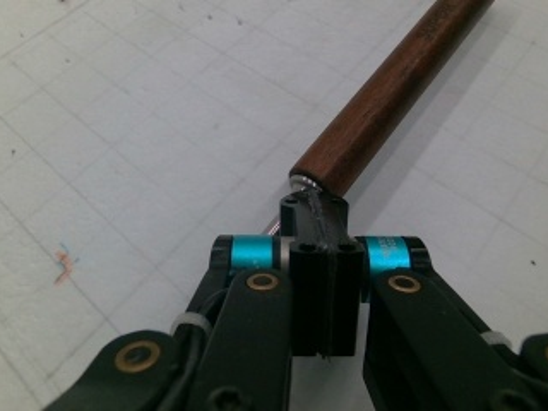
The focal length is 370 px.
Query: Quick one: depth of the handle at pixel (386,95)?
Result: The handle at pixel (386,95) sits about 0.124 metres away.
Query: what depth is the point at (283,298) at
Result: 0.063 metres or so.
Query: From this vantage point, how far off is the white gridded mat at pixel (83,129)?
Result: Maybe 0.141 metres.
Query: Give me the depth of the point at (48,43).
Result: The depth is 0.164 metres.
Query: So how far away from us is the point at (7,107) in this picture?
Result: Looks like 0.149 metres.
